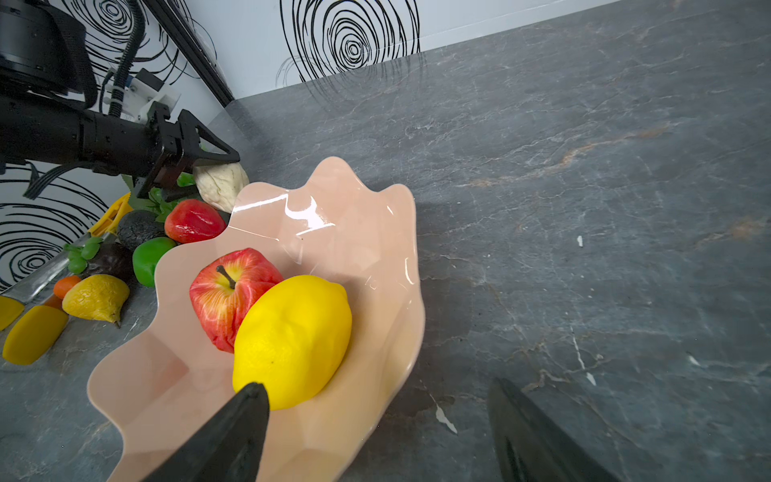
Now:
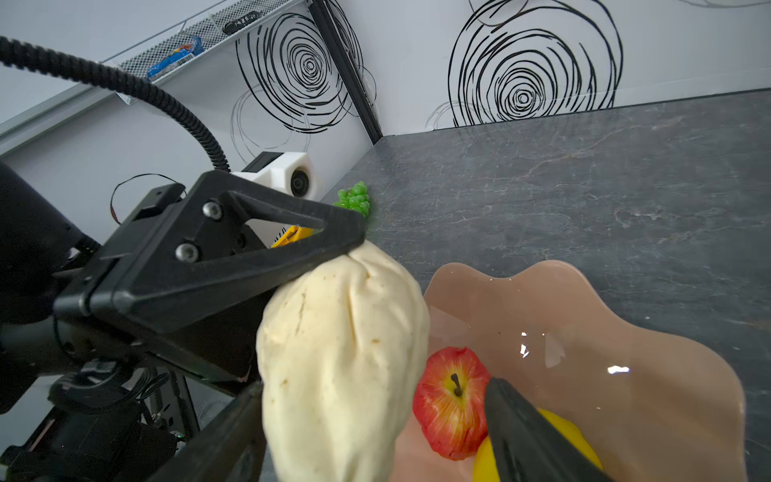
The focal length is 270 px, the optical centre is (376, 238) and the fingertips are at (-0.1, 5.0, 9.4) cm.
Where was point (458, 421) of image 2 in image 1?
[225, 307]
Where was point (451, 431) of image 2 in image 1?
[218, 318]
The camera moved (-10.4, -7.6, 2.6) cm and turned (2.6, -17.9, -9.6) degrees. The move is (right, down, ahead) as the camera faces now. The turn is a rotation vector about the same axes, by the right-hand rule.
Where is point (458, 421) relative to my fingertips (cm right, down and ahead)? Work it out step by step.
Same point in image 1: (225, 307)
Lens distortion: small
With the camera's turn undone = (225, 307) rotated by (-2.6, 17.9, 9.6) degrees = (312, 295)
Parallax in x = 312 − 458 = -146 px
Pixels from centre = 312 − 376 = -64 px
Depth = (focal length × move right − pixels from centre × move ahead) / parallax = (270 × (-10.4) − (-64) × 2.6) / (-146) = (-2808 − (-166.4)) / (-146) = -2641.6 / (-146) = 18.1 cm
Right of the camera ≈ 5.5 cm
Down from the camera ≈ 11.5 cm
Offset = (right, down, depth) − fingertips = (5.5, 11.5, 18.1) − (-0.1, 5.0, 9.4) = (5.6, 6.5, 8.7) cm
Between the fingers? no
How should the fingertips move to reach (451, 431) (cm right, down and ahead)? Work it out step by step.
Same point in image 1: (218, 318)
Lens distortion: small
With the camera's turn undone = (218, 318) rotated by (-2.6, 17.9, 9.6) degrees = (305, 303)
Parallax in x = 305 − 451 = -146 px
Pixels from centre = 305 − 376 = -71 px
Depth = (focal length × move right − pixels from centre × move ahead) / parallax = (270 × (-10.4) − (-71) × 2.6) / (-146) = (-2808 − (-184.6)) / (-146) = -2623.4 / (-146) = 18.0 cm
Right of the camera ≈ 5.0 cm
Down from the camera ≈ 12.1 cm
Offset = (right, down, depth) − fingertips = (5.0, 12.1, 18.0) − (-0.1, 5.0, 9.4) = (5.1, 7.1, 8.6) cm
Between the fingers? no
